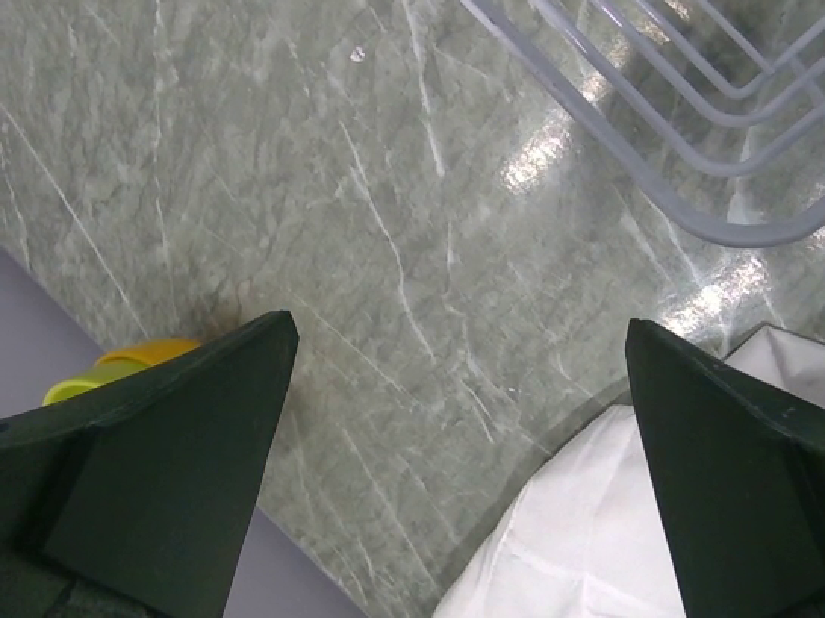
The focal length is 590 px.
Is the white cloth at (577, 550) leftward or rightward of the gripper?
right
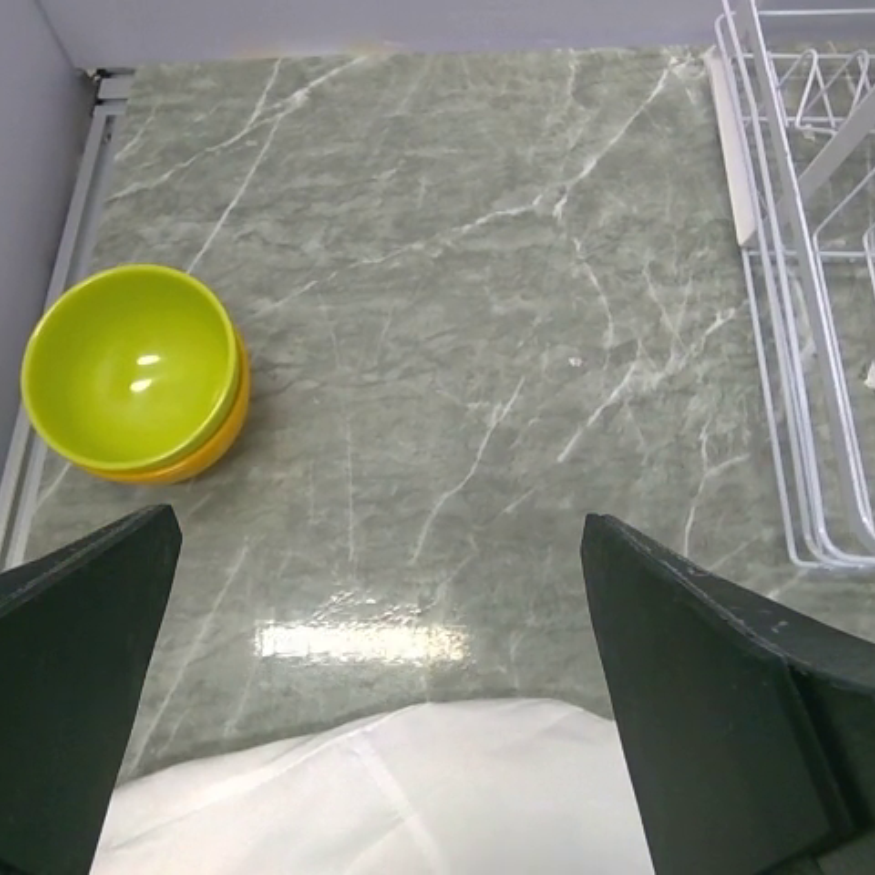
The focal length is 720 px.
Is the white cloth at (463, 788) leftward or rightward of the gripper?
right
